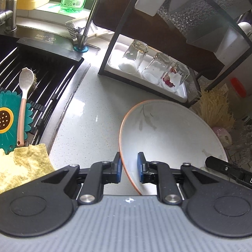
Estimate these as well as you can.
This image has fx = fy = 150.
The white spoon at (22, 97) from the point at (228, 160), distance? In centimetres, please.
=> about 67.7 centimetres
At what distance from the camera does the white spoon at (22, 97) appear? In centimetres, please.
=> about 29.2 centimetres
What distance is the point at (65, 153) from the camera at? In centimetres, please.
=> about 23.5 centimetres
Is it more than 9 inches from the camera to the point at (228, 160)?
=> yes
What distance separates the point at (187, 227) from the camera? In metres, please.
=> about 0.040 metres
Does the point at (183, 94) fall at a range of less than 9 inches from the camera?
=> no
